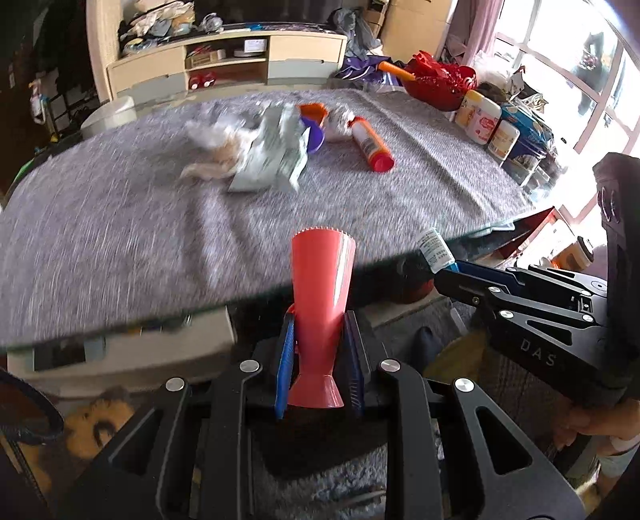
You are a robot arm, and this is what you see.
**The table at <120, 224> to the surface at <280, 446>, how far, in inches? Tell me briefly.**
About 11.6 in, straight-line.

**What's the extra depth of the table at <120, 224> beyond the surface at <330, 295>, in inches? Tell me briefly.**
Around 2.4 in, I think.

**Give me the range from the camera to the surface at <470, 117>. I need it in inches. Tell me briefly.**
Estimated at 16.2 in.

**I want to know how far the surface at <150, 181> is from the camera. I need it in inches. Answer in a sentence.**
I'd estimate 8.4 in.

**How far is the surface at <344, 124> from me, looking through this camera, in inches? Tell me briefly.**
10.4 in from the camera.

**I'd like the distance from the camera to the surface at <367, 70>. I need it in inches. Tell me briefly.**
About 50.9 in.

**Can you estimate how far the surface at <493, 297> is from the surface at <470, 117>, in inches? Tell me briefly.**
Just about 20.4 in.

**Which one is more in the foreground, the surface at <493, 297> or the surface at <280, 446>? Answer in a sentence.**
I'd say the surface at <493, 297>.

